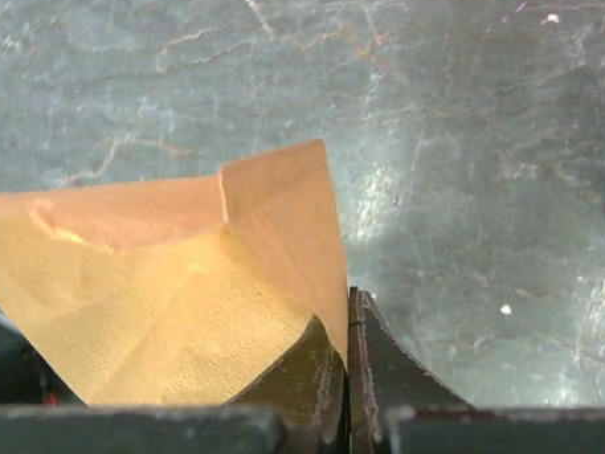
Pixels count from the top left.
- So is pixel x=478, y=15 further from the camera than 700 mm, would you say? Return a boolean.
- False
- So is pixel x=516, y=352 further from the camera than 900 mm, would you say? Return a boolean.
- False
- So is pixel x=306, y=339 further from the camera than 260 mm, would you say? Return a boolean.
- False
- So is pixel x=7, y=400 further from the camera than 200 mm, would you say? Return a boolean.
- True
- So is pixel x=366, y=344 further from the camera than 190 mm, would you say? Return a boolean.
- False
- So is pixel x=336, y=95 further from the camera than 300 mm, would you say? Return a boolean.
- True
